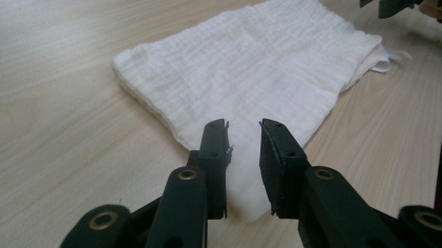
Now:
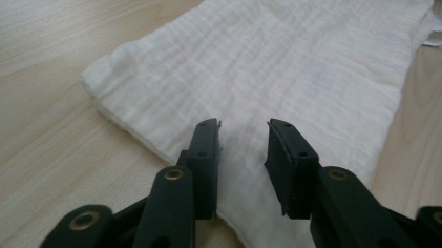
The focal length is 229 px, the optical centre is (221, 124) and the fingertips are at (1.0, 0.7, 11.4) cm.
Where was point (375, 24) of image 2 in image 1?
[332, 51]
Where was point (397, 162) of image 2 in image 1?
[340, 151]
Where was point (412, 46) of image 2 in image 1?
[357, 68]
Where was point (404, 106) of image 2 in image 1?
[351, 112]
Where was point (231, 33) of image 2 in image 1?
[217, 44]
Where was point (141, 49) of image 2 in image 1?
[152, 48]
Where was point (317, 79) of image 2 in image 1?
[276, 82]
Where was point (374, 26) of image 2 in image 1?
[331, 52]
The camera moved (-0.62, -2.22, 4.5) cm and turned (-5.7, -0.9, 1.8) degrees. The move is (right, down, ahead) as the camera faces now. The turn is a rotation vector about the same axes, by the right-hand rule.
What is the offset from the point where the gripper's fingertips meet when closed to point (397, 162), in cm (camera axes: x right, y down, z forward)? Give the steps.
In image 1: (340, 151)
Lens distortion: small
Without the rotation = (340, 151) rotated by (5.7, 0.9, -1.8) degrees = (344, 124)
Disparity in x = 344 - 397 = -53 px
Pixels from centre = 344 - 221 = 123 px
Depth = (focal length * move right - pixels from centre * move ahead) / disparity = (229 * (-0.62) - 123 * 4.5) / (-53) = (-141.98 - 553.5) / (-53) = -695.48 / (-53) = 13.1 cm
Right of the camera = (x - centre x) * depth / focal length = (397 - 221) * 13.1 / 229 = 10.1 cm
Down from the camera = (y - centre y) * depth / focal length = (162 - 124) * 13.1 / 229 = 2.2 cm
Offset = (right, down, depth) - fingertips = (10.1, 2.2, 13.1) - (1.0, 0.7, 11.4) = (9.1, 1.5, 1.7) cm
Between the fingers? no
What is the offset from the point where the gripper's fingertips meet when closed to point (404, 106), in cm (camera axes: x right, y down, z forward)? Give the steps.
In image 1: (351, 112)
Lens distortion: small
Without the rotation = (351, 112) rotated by (5.7, 0.9, -1.8) degrees = (356, 85)
Disparity in x = 356 - 404 = -48 px
Pixels from centre = 356 - 221 = 135 px
Depth = (focal length * move right - pixels from centre * move ahead) / disparity = (229 * (-0.62) - 135 * 4.5) / (-48) = (-141.98 - 607.5) / (-48) = -749.48 / (-48) = 15.6 cm
Right of the camera = (x - centre x) * depth / focal length = (404 - 221) * 15.6 / 229 = 12.5 cm
Down from the camera = (y - centre y) * depth / focal length = (106 - 124) * 15.6 / 229 = -1.2 cm
Offset = (right, down, depth) - fingertips = (12.5, -1.2, 15.6) - (1.0, 0.7, 11.4) = (11.5, -1.9, 4.2) cm
Between the fingers? no
